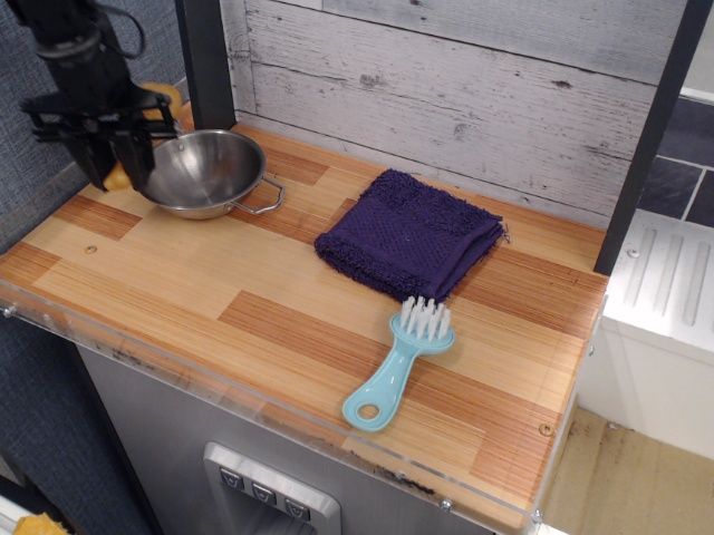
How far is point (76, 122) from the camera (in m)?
0.450
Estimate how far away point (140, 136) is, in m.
0.452
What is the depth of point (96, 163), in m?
0.469
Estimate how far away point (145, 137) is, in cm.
45.3
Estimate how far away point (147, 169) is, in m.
0.485
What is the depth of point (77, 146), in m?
0.451
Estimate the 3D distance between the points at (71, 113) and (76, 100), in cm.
1.1
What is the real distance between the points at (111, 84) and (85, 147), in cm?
4.8
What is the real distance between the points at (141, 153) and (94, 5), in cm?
9.5
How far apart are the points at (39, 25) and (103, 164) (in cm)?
11.0
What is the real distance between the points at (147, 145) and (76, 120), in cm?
4.8
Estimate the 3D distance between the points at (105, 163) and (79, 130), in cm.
3.5
